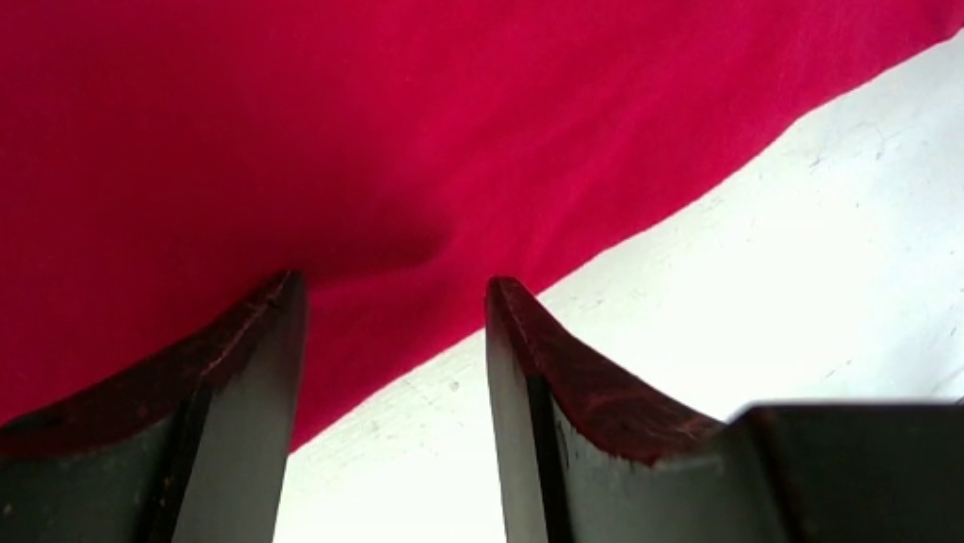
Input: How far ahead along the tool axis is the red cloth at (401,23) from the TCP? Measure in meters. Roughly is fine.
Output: 0.03 m
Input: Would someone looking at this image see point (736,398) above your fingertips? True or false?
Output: false
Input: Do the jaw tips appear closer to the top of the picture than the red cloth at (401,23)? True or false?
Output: false
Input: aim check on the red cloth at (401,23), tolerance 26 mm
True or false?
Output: false
